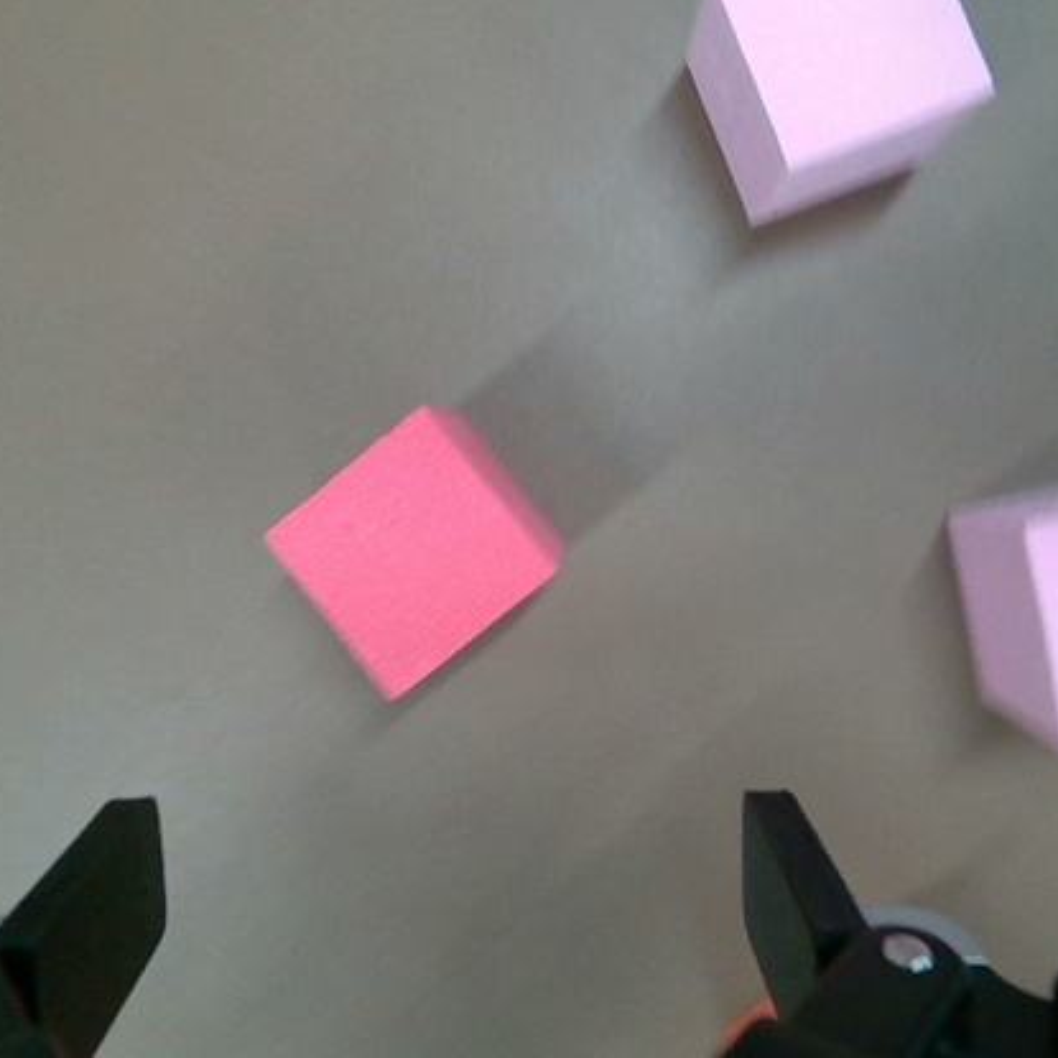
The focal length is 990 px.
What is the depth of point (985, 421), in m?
0.323
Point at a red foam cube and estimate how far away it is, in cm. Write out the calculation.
Location: (424, 541)
Edge pixels: (352, 464), (483, 630)
Apparent size = √((483 - 352)² + (630 - 464)²) = 211 px
Physical size ≈ 5.9 cm
Distance from the camera = focal length · physical size / apparent size = 990 · 5.9 / 211 = 27.7 cm
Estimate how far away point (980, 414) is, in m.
0.324
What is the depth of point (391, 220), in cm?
33.8
